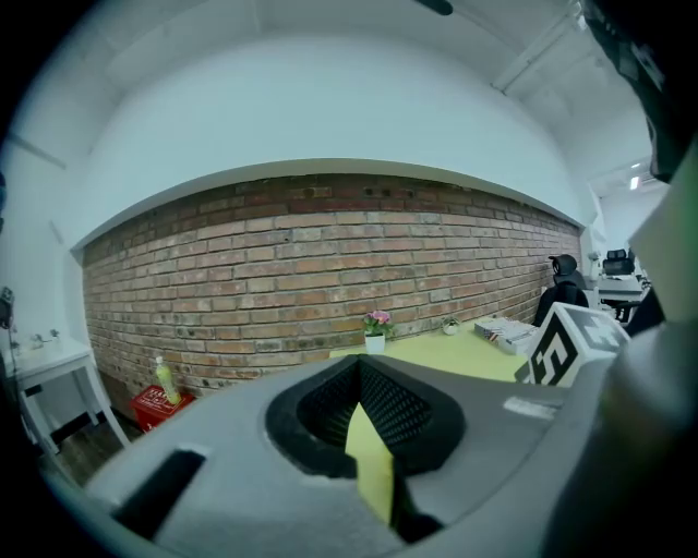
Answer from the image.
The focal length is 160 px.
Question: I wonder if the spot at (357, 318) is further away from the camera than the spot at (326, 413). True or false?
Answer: true

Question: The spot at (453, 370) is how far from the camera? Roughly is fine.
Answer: Approximately 0.37 m.

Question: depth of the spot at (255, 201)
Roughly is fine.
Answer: Depth: 0.57 m.

